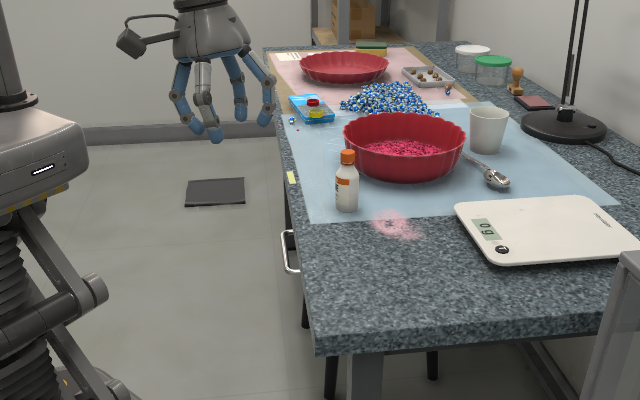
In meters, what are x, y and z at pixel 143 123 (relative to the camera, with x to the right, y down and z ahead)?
(-0.951, -0.412, 3.111)

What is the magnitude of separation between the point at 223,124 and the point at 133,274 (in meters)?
1.304

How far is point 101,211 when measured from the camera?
97.04 inches

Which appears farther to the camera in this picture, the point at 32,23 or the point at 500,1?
the point at 32,23

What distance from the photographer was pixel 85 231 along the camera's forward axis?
231.7 centimetres

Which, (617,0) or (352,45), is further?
(352,45)

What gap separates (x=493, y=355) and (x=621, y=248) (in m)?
0.998

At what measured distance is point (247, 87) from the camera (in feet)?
10.151

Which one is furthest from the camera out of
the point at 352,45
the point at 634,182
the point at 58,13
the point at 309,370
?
the point at 58,13

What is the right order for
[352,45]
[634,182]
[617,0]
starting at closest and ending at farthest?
[634,182] → [617,0] → [352,45]

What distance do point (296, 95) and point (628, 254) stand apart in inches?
36.78

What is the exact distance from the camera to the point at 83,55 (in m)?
2.911

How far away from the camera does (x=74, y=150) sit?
0.835 meters

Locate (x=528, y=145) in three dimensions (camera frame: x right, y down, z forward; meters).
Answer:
(0.409, -0.107, 1.134)

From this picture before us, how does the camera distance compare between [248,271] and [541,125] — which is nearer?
[541,125]

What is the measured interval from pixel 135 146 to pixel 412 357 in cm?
204.9

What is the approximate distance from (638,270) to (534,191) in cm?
43.7

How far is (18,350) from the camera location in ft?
3.060

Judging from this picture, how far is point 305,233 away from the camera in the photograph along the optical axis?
0.842 m

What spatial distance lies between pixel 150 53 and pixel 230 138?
0.604m

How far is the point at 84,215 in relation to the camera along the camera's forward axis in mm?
2434

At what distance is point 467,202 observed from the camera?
88.5cm

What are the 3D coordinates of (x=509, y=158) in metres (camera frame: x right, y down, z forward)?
(0.354, -0.077, 1.078)
